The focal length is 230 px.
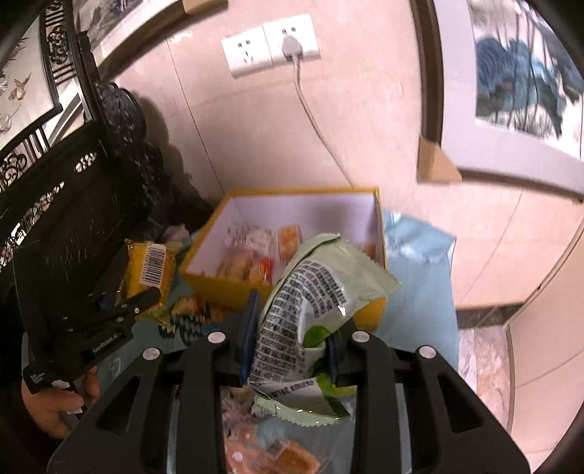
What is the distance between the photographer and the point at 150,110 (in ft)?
1.372

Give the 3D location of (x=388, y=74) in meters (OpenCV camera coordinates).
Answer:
(0.171, -0.281, 0.281)

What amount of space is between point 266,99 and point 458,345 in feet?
1.835

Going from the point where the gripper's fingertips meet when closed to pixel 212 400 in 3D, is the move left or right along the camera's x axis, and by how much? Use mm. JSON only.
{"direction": "left", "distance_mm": 23}

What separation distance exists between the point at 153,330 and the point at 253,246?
0.301 m

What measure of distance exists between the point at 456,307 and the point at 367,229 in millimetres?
677

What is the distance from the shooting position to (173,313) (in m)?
0.393

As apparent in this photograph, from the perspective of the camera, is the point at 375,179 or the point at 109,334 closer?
the point at 109,334

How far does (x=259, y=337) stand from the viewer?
83 millimetres

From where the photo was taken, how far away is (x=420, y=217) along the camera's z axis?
1.573 feet

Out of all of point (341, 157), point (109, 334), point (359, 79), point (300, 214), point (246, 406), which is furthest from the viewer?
point (300, 214)

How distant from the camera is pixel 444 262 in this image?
377mm

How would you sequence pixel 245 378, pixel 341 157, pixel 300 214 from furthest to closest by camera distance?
pixel 300 214, pixel 341 157, pixel 245 378

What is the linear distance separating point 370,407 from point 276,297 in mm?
57

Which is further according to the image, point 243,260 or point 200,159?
point 200,159

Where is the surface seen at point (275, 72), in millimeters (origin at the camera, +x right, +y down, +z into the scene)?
(-26, -302, 326)

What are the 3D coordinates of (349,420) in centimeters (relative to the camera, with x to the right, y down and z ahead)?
(8.6, 26.2, 23.3)

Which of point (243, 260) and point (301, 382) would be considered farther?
point (243, 260)

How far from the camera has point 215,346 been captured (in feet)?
0.233

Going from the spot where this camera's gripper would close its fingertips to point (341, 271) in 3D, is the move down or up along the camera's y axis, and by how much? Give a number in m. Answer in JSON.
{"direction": "up", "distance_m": 0.023}

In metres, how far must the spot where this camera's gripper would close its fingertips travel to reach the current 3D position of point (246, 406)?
0.230

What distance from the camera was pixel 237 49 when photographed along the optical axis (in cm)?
29.5

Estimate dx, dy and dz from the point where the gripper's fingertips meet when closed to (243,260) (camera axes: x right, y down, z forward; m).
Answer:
(-0.095, 0.009, 0.323)

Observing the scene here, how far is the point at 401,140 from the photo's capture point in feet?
1.202

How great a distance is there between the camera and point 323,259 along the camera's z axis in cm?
9.3

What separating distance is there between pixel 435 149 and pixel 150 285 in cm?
46.1

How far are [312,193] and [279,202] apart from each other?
80mm
